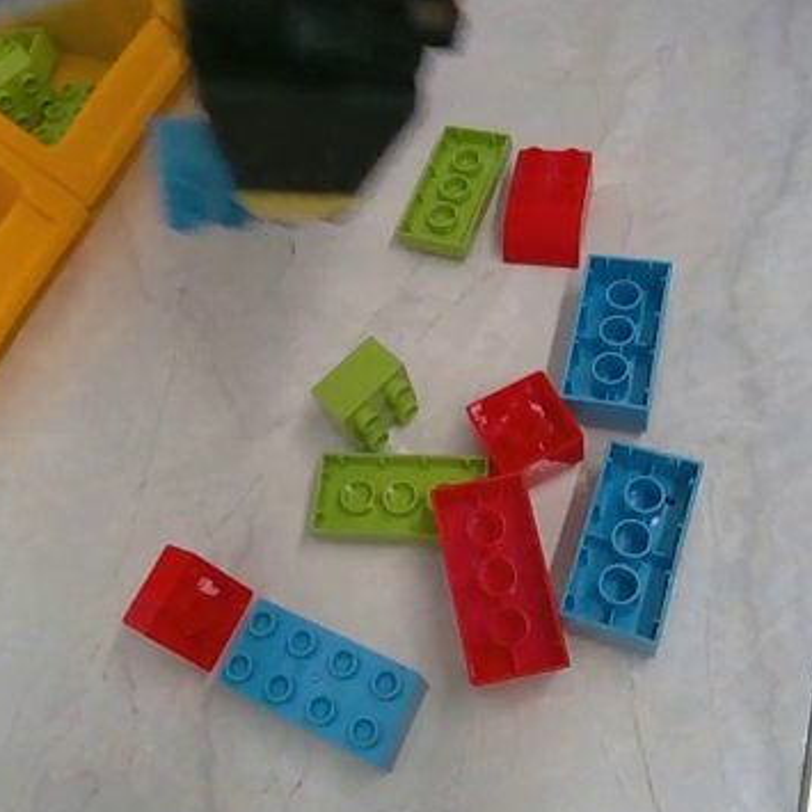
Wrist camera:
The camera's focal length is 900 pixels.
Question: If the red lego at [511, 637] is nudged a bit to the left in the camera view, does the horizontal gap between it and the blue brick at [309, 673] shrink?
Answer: Yes.

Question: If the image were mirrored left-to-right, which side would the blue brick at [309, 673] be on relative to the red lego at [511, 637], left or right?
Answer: Right.

